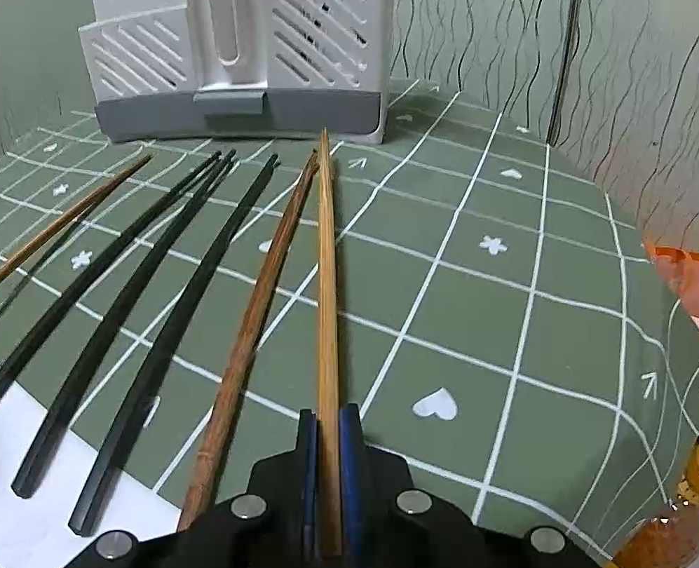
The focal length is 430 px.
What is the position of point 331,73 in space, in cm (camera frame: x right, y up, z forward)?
(-1.0, 14.3, 26.7)

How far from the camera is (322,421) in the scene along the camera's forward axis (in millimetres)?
126

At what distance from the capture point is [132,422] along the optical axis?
137 mm

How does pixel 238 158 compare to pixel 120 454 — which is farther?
pixel 238 158

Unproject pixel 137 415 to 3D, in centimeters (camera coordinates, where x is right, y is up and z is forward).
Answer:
(-7.7, -4.7, 13.9)

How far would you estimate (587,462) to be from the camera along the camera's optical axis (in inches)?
5.19

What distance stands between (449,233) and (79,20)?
92.7cm

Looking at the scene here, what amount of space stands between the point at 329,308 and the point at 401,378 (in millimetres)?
38

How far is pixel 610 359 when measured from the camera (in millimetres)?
161

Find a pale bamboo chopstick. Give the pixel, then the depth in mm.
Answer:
(325, 292), 173 mm

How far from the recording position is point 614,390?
0.495ft

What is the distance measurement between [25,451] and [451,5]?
724mm

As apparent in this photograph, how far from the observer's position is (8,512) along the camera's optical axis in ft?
0.335

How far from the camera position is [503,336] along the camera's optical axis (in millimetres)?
172

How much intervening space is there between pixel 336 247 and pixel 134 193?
0.473 ft

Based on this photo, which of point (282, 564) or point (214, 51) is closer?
point (282, 564)

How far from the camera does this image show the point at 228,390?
14.7 centimetres

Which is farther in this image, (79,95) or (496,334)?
(79,95)
